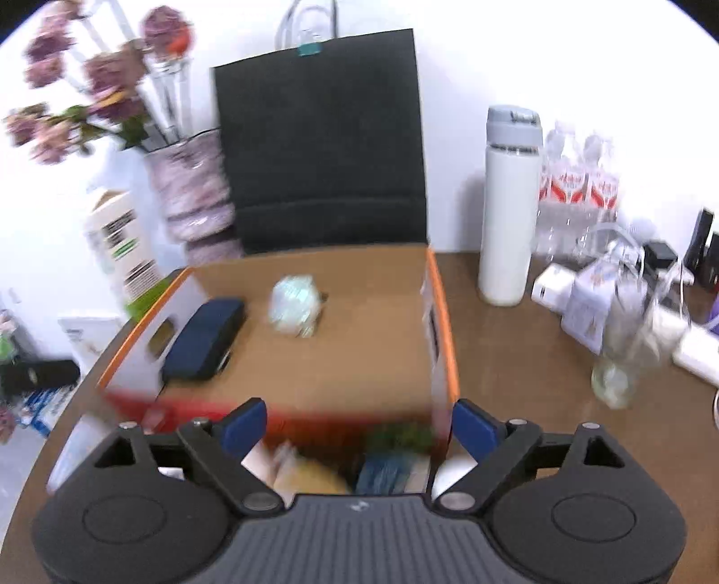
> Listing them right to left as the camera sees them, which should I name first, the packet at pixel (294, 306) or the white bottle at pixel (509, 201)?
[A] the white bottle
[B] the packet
A
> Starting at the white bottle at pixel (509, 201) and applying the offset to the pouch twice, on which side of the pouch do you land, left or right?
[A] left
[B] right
A
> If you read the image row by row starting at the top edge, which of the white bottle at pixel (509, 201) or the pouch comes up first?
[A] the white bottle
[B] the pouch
A
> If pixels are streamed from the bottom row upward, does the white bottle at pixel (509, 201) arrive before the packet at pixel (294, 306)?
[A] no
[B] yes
A
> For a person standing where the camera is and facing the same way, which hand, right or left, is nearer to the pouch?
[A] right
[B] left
B
